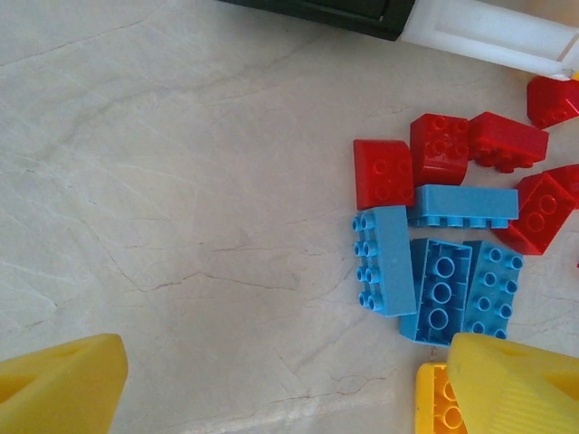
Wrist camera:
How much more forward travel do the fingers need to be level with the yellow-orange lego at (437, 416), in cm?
About 7.0 cm.
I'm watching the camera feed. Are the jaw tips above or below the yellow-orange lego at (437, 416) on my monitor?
Above.
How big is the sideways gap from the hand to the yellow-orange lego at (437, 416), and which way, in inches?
3.6 in right.
